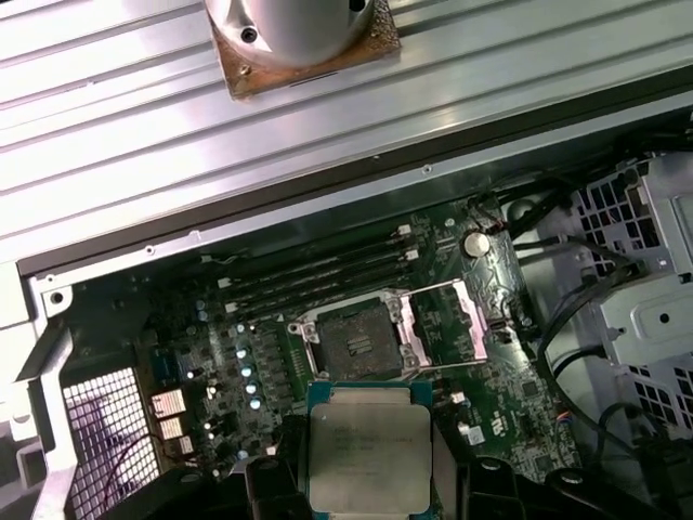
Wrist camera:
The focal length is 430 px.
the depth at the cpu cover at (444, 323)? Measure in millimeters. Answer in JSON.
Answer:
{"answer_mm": 346}
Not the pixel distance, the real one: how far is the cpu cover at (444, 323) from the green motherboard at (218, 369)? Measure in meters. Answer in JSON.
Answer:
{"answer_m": 0.186}
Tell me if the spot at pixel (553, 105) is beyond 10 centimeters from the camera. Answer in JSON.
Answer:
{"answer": true}
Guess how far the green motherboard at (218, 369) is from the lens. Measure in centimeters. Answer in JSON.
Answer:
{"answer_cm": 34.6}
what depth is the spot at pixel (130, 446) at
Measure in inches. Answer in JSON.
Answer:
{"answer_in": 11.0}
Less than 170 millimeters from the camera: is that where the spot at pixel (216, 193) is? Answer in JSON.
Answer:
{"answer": false}
